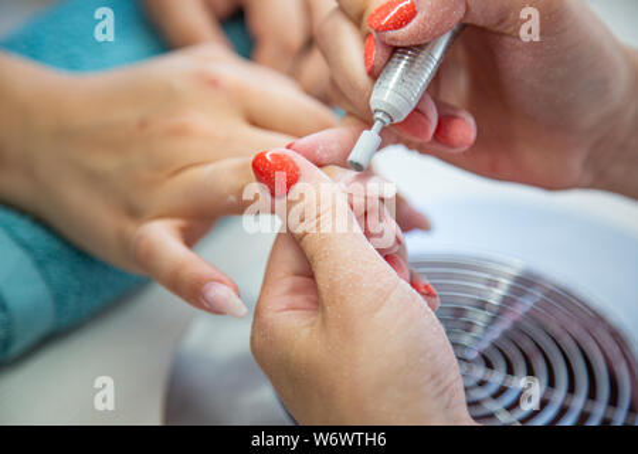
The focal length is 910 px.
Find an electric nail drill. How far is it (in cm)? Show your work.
Position in the image: (400, 91)
Endpoints: (349, 165), (458, 24)
Size in pixels = sqrt((458 - 349)**2 + (165 - 24)**2) = 178 px
Actual size ~ 6.8 cm
Depth = focal length * actual size / size in pixels = 910 * 6.8 / 178 = 34.8 cm
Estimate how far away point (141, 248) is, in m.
0.40
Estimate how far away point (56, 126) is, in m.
0.45
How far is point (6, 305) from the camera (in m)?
0.40
